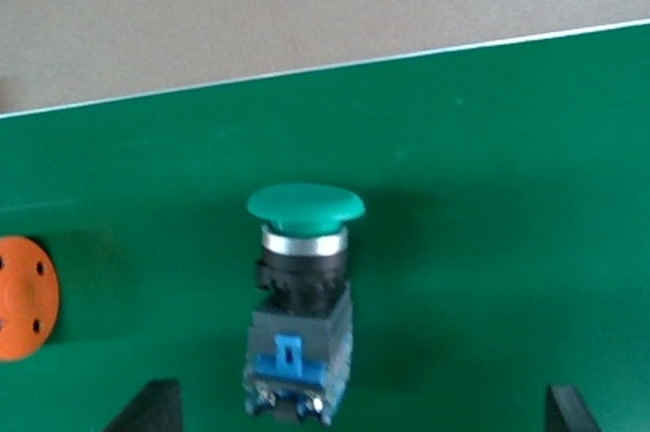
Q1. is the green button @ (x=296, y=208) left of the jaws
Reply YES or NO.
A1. YES

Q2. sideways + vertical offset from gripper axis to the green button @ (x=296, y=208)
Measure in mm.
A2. 26mm to the left, 44mm up.

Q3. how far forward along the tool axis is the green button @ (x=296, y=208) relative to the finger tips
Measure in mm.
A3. 46mm.

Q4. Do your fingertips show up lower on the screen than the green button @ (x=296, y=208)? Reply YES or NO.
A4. YES.

